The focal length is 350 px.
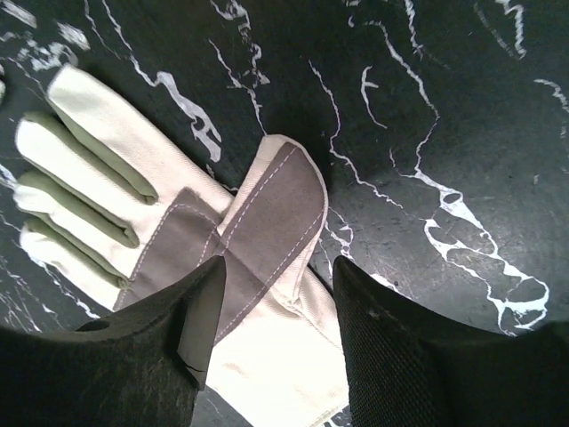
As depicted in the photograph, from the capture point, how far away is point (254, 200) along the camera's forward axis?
0.180 metres

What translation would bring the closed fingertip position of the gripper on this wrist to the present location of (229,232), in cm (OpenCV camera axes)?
(-2.8, -1.1, 4.3)

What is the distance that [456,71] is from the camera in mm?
143

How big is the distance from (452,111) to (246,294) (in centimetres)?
14.2

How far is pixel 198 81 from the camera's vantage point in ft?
0.568

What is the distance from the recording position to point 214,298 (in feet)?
0.396

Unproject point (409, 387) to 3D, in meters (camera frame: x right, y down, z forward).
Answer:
(0.021, 0.029, 0.059)

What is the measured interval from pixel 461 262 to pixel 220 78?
15.0cm

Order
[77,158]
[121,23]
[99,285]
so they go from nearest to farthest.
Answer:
[121,23] < [77,158] < [99,285]

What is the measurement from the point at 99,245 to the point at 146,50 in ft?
0.414

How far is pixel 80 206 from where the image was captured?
0.215 m

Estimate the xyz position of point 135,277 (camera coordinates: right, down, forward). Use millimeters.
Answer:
(-97, 39, 226)

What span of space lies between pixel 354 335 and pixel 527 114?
11.8 centimetres

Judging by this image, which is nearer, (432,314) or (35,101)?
(432,314)

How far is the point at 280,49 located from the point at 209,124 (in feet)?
0.171

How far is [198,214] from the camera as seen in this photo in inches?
7.77

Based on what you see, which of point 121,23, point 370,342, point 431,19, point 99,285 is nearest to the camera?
point 370,342

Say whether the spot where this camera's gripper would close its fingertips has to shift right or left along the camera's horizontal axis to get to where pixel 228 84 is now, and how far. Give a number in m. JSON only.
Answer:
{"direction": "left", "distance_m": 0.025}

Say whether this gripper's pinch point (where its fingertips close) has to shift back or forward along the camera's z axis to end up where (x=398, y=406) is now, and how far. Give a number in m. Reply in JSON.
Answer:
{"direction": "back", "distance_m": 0.083}

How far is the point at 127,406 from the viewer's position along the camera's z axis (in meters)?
0.060

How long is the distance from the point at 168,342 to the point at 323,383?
0.177 metres

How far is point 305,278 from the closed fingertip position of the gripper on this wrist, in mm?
50

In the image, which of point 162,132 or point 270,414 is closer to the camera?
point 162,132

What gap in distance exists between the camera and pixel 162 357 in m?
0.069

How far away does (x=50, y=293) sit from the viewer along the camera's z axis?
0.271m

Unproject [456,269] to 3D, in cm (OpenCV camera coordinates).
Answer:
(8.7, 2.7, 17.6)

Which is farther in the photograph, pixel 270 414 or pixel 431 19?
pixel 270 414
